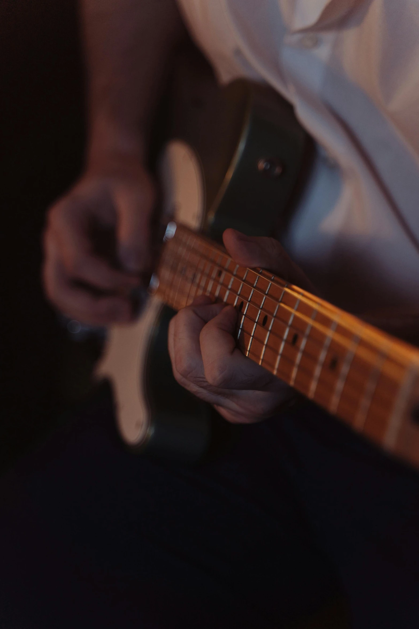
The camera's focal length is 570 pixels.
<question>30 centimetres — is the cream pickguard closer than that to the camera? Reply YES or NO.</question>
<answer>NO</answer>
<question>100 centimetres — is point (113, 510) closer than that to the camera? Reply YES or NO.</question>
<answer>YES</answer>
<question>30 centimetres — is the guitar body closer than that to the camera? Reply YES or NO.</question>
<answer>NO</answer>
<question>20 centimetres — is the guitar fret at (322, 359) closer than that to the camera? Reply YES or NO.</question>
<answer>NO</answer>
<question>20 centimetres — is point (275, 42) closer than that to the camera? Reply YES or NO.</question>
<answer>NO</answer>
